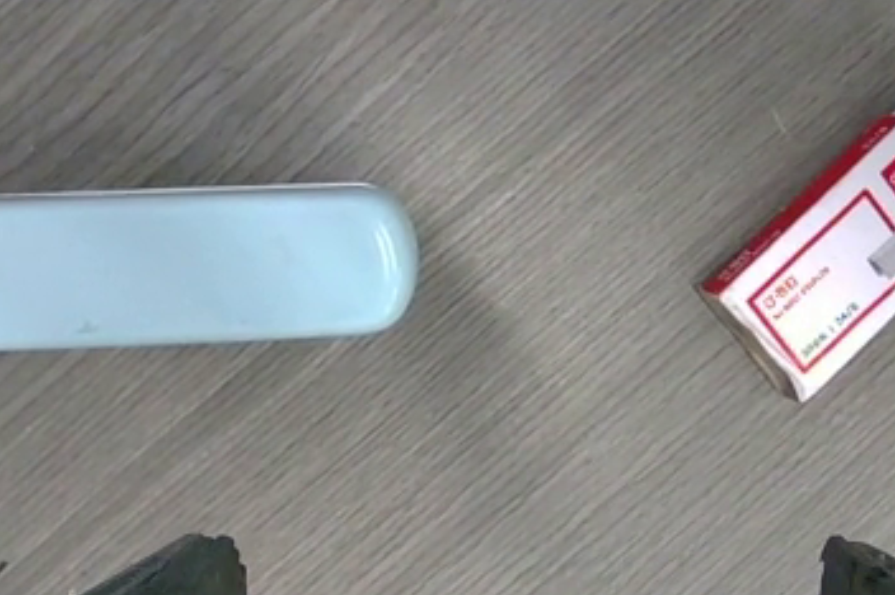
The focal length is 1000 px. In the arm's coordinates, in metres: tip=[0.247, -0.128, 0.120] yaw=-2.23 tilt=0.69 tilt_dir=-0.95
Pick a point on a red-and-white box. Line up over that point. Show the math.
Red-and-white box: pixel (809, 291)
Where the gripper would land: (431, 417)
Offset right in the image ~ 0.097 m
Offset up in the image ~ 0.031 m
Image right, in the arm's axes = (cos(yaw), sin(yaw)) = (cos(-2.23), sin(-2.23)) = (-0.612, -0.790)
Image up, in the arm's axes = (-sin(yaw), cos(yaw)) = (0.790, -0.612)
Move = offset right * image right + offset up * image up = 0.097 * (-0.612, -0.790) + 0.031 * (0.790, -0.612) = (-0.035, -0.096) m
Target = tip + move = (0.247, -0.128) + (-0.035, -0.096) = (0.212, -0.224) m
Length of the move = sqrt((-0.035)**2 + (-0.096)**2) = 0.102 m
Already lined up (within 0.02 m)? 0.102 >= 0.02, so no
